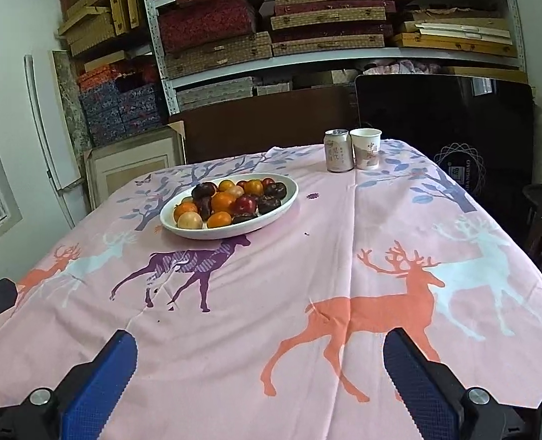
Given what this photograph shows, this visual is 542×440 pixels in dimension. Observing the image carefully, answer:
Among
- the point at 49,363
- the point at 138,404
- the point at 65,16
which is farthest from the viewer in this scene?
the point at 65,16

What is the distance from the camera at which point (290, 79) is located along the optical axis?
1.496 metres

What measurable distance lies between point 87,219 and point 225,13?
3.545 ft

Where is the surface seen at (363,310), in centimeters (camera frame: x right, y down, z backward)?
(9.7, 9.3, -30.2)

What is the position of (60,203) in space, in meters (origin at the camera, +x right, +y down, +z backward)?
(-1.176, -0.115, -1.443)

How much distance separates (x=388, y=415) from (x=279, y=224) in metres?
0.360

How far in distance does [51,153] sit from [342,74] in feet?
5.232

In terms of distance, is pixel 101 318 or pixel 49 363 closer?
pixel 49 363

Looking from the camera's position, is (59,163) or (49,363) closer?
(49,363)

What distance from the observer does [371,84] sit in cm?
123.5

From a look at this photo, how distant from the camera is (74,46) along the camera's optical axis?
135.4 cm

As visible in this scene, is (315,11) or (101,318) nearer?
(101,318)

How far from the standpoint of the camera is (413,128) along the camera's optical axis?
126.6cm

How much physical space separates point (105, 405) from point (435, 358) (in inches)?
10.23

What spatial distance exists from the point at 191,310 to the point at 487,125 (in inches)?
60.08

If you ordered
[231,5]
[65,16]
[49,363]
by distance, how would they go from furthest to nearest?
1. [65,16]
2. [231,5]
3. [49,363]

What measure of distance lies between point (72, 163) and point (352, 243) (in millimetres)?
1730

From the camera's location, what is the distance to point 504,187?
125.1cm

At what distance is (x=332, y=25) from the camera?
1.239 meters

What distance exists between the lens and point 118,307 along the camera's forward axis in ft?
1.216

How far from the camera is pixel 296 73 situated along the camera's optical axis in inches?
58.08

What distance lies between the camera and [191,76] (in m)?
1.405

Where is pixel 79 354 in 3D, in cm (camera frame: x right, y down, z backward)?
(-22.9, 15.7, -29.1)
